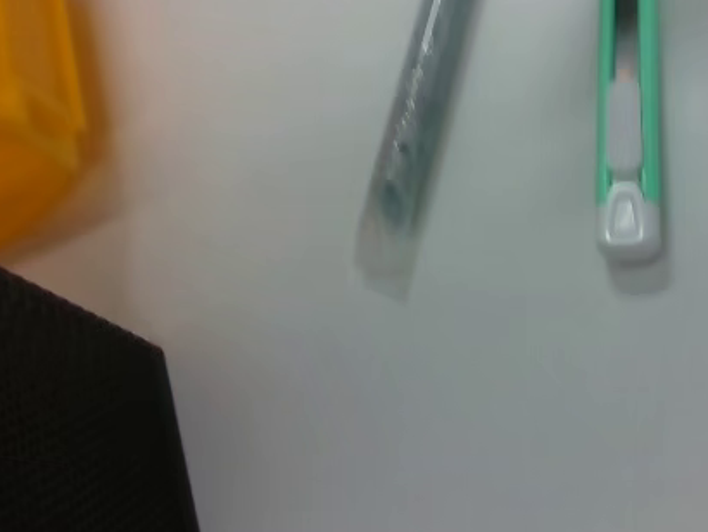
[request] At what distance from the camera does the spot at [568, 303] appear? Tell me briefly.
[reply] The scene depth at the spot at [568, 303] is 28.8 cm.
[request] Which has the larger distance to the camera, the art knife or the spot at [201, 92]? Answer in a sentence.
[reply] Of the art knife and the spot at [201, 92], the camera is farther from the spot at [201, 92].
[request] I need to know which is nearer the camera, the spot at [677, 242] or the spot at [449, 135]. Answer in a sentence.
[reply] In this photo, of the spot at [677, 242] and the spot at [449, 135], the one closer to the camera is the spot at [677, 242].
